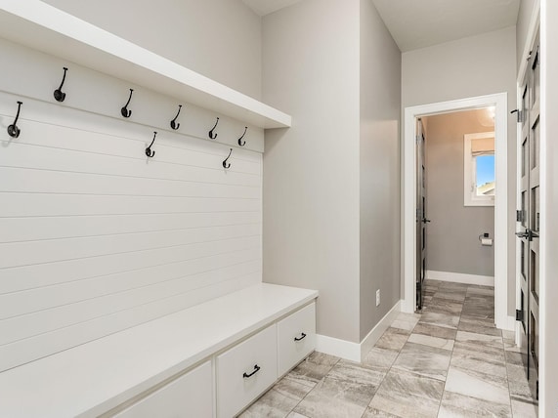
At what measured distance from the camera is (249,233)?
101 inches

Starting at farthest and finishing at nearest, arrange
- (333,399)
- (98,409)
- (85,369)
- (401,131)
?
(401,131) → (333,399) → (85,369) → (98,409)

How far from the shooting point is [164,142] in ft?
6.19

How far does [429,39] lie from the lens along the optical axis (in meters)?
3.07

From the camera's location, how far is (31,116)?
1.36 m

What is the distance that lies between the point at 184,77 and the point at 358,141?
4.01 ft

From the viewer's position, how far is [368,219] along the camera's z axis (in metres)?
2.46

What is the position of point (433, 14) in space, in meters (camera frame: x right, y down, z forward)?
(1.31, -1.65, 2.66)

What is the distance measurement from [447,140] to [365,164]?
2.97 meters

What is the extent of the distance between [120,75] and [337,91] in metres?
1.43

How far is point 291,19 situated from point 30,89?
6.35 feet

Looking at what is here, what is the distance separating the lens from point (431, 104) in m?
3.17

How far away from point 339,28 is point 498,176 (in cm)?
196

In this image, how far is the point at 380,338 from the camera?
8.79 feet

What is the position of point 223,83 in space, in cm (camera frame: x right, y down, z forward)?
(-40, -91, 233)

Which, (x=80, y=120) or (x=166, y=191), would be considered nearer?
(x=80, y=120)

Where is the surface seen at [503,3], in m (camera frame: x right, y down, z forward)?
(1.80, -1.64, 2.49)

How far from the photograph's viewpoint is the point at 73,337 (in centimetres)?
147

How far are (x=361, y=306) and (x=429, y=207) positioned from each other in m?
3.12

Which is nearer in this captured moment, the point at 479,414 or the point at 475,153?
the point at 479,414

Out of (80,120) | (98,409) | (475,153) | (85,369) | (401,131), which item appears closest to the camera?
(98,409)

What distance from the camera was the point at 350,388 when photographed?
1.94m

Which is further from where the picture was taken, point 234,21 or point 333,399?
point 234,21
